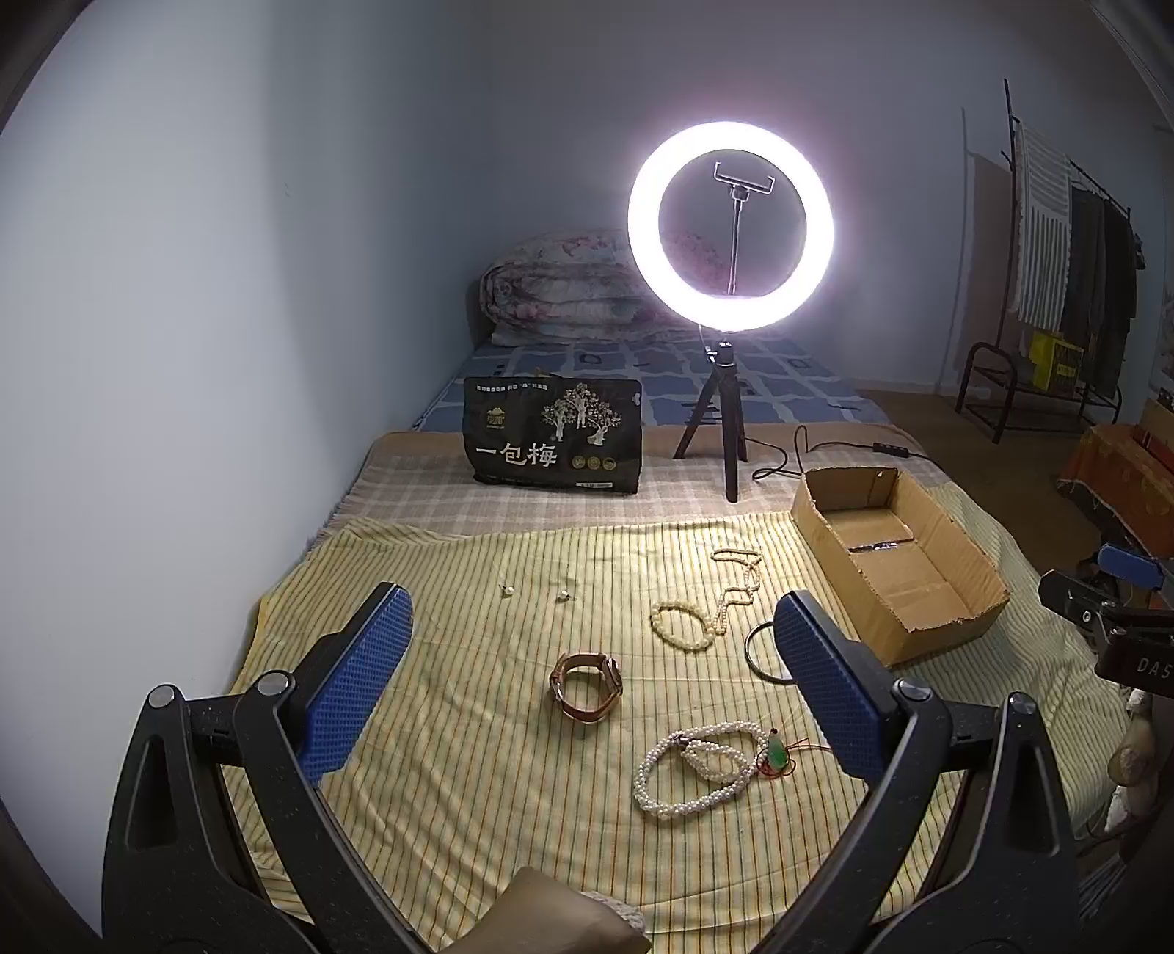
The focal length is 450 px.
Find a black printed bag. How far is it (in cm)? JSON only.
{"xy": [544, 432], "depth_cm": 57.8}
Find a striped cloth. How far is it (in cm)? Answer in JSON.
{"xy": [467, 780], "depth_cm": 26.4}
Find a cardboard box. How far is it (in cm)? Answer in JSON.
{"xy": [915, 584], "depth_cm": 39.4}
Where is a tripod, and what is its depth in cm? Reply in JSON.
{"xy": [723, 379], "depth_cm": 55.6}
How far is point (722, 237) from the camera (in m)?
1.580
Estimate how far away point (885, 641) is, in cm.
30.7
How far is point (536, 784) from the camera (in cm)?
26.6
